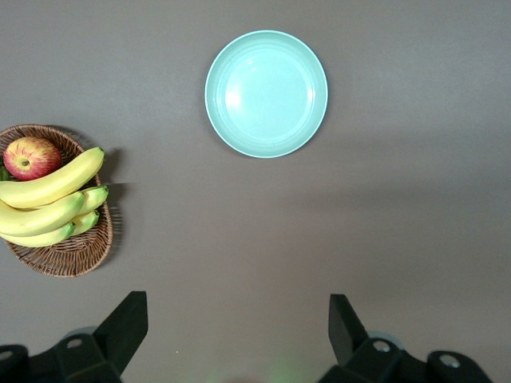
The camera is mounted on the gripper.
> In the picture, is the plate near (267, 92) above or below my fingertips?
above
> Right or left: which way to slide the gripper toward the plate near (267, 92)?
right
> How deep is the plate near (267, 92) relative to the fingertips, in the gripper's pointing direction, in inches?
14.6 in
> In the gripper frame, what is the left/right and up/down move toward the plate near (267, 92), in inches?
right by 1.0 in / up by 8.0 in
